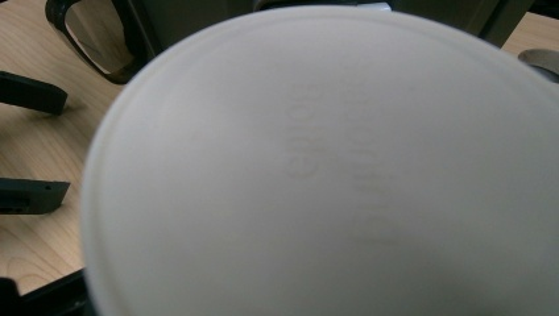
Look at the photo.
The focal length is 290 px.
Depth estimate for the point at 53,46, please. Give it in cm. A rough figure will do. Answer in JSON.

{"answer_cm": 27}

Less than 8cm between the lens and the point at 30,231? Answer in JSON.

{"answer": false}

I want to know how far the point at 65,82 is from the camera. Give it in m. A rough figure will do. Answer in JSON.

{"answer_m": 0.24}

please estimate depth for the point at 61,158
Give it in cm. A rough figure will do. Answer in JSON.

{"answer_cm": 19}

